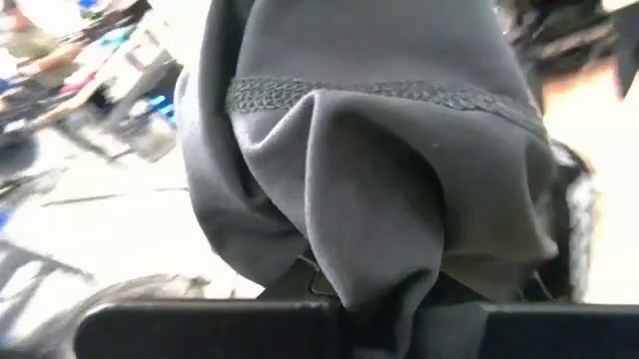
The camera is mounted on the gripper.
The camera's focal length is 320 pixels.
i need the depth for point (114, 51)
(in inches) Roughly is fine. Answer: about 116 inches
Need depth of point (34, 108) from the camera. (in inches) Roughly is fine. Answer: about 115 inches
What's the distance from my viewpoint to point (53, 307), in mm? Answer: about 2437 millimeters
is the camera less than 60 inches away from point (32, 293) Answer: no
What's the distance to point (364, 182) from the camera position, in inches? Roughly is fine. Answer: about 3 inches
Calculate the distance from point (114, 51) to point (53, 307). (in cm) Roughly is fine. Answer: about 222 centimeters
